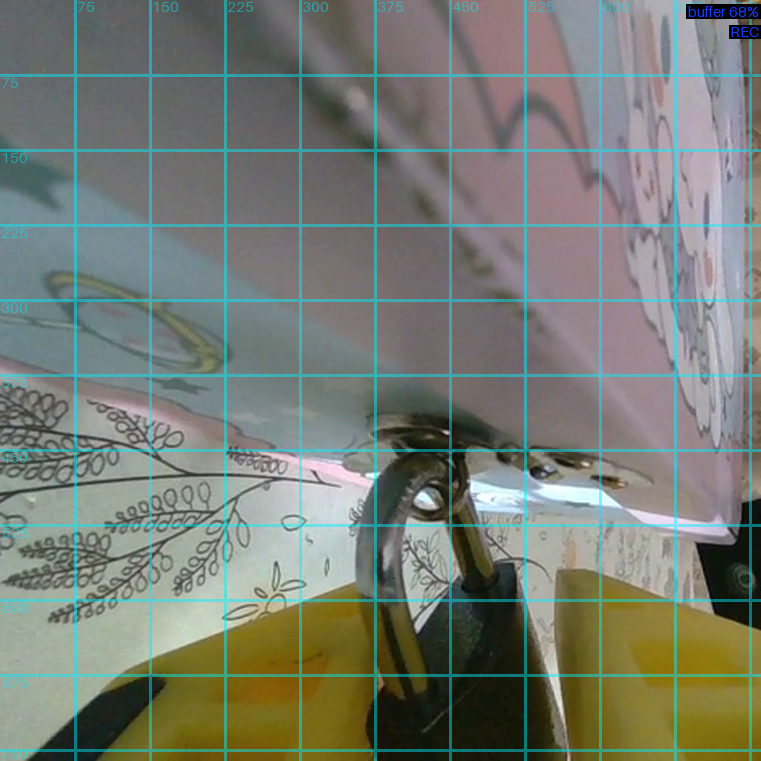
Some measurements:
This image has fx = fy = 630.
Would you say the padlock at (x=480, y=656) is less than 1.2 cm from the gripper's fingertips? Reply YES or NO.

NO.

